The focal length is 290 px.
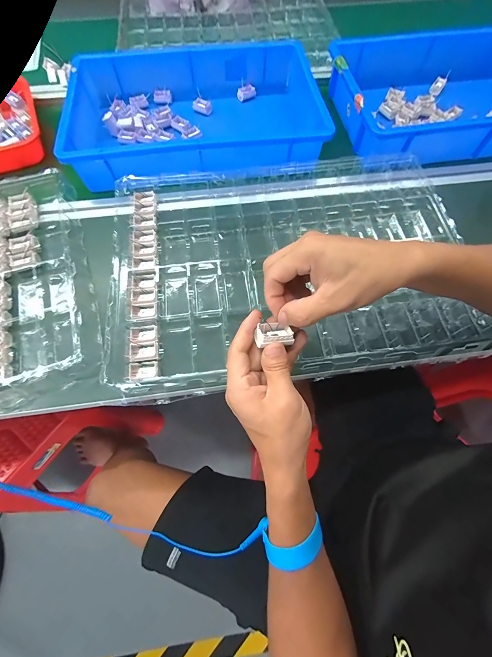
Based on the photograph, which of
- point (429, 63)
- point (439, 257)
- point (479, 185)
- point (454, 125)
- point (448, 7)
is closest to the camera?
point (439, 257)

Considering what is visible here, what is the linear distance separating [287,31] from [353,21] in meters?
0.465

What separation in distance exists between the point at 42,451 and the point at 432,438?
718 millimetres

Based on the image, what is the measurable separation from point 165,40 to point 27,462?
0.978 meters

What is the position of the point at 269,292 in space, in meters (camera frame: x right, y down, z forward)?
(0.022, -0.033, 0.266)

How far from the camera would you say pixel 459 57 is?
1.988 ft

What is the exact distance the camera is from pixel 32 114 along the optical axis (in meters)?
0.555

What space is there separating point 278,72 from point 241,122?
126mm

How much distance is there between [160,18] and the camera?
70.7 centimetres

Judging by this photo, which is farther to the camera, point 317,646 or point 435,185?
point 435,185

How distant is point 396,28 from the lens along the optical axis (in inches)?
37.42

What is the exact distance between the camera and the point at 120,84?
0.591 m

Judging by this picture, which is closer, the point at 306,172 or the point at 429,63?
the point at 306,172

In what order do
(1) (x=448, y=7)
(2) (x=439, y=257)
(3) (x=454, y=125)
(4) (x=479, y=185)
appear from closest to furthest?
(2) (x=439, y=257), (3) (x=454, y=125), (4) (x=479, y=185), (1) (x=448, y=7)

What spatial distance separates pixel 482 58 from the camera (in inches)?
24.03

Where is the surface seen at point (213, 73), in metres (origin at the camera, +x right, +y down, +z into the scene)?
(-0.066, -0.516, 0.590)

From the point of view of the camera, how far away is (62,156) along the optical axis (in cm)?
44.5

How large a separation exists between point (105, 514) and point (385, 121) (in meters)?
0.831

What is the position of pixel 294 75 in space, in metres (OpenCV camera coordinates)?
(0.102, -0.530, 0.611)

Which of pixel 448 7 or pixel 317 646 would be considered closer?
pixel 317 646

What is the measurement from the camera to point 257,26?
718 millimetres

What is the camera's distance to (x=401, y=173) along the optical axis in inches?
19.94

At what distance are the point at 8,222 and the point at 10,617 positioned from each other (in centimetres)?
107.9
